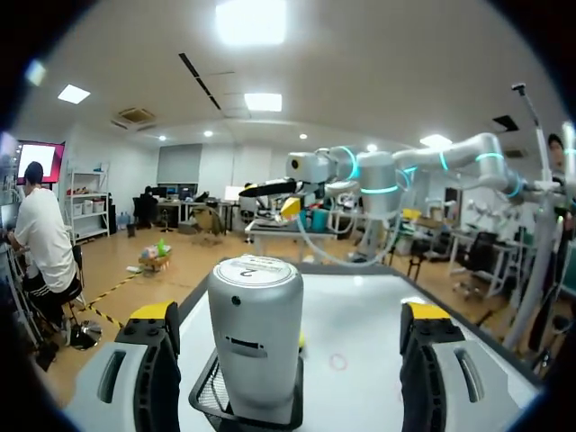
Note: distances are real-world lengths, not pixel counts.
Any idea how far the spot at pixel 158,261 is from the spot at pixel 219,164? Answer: About 3.29 m.
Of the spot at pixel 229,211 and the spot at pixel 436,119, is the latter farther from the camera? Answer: no
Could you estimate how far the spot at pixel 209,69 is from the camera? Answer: 1.67 m or so.
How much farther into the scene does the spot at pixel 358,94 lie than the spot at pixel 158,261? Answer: Something like 0.30 m.
